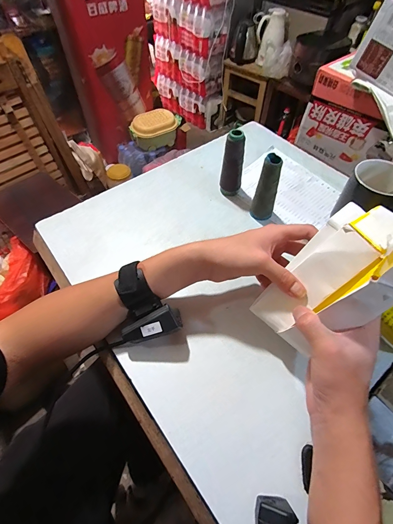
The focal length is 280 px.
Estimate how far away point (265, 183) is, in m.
0.433
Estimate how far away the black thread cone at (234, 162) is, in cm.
48.6
